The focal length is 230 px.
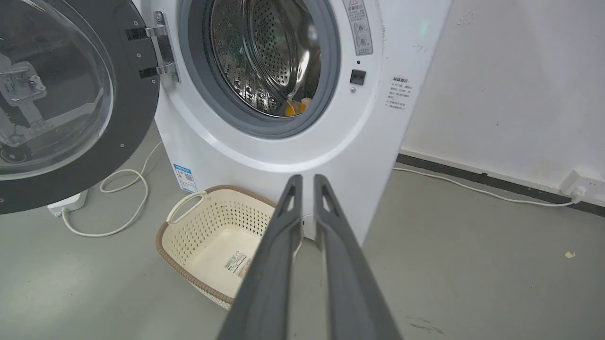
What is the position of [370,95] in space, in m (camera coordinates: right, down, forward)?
(0.113, -0.120, 0.379)

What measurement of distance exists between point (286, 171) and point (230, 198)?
208mm

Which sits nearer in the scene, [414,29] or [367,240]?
[414,29]

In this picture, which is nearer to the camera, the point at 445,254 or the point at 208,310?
the point at 208,310

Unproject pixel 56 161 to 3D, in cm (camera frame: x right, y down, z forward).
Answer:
(-38.5, -1.1, 34.5)

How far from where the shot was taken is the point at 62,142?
34.4 centimetres

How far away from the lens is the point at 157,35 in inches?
18.02

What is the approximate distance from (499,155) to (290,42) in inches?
33.45

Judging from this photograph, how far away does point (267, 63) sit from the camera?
81.6 cm

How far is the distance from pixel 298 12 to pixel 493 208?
36.91 inches

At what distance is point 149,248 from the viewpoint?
2.084 feet

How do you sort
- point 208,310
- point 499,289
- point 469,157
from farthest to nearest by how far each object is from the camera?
point 469,157, point 499,289, point 208,310

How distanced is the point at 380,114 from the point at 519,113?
702 millimetres

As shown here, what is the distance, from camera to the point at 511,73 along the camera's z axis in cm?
69.0

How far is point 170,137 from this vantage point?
632mm

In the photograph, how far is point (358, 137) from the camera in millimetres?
412

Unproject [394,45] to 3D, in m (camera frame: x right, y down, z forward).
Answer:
(0.127, -0.168, 0.314)

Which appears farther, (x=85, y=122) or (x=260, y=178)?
(x=260, y=178)

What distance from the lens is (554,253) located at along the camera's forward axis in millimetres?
671

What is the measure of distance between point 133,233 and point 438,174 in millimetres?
1108

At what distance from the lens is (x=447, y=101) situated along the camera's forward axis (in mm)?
806

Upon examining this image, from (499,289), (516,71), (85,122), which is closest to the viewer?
(85,122)

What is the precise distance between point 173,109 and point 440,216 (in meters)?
0.87
